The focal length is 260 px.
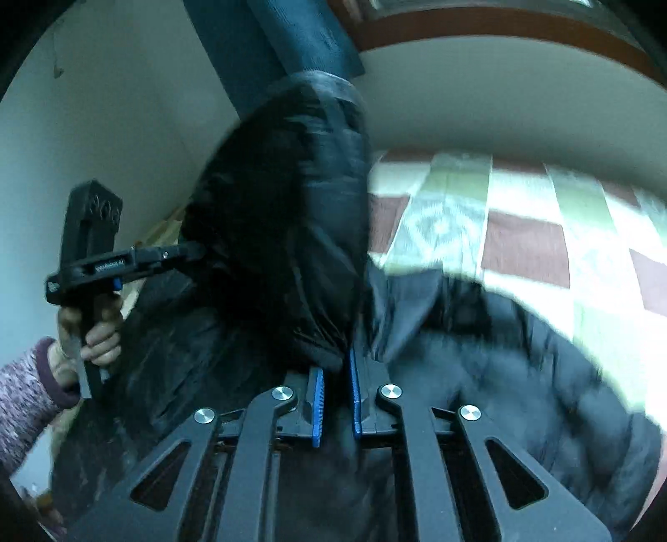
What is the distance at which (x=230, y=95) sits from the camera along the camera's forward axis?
0.432 m

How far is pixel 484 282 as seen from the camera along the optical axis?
21.4 centimetres

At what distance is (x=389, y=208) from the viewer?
0.340m

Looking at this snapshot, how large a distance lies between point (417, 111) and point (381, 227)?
292mm

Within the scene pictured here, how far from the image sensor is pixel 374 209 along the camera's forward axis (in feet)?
1.154

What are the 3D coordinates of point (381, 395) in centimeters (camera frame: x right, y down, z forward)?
(1.4, 3.6, 7.6)

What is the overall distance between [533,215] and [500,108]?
0.245 m

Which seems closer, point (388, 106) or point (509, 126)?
point (509, 126)

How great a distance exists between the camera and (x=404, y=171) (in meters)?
0.396

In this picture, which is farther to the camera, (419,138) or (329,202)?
(419,138)

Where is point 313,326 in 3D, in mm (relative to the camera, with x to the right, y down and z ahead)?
(-11, 21, 116)

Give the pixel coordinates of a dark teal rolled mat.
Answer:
(283, 37)

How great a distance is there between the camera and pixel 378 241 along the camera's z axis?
12.08 inches

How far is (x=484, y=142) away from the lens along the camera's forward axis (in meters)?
0.376

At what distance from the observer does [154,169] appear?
72.2 centimetres

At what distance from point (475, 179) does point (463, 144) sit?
141 millimetres

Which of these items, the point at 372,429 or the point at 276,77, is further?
the point at 276,77

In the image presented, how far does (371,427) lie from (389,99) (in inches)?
21.35
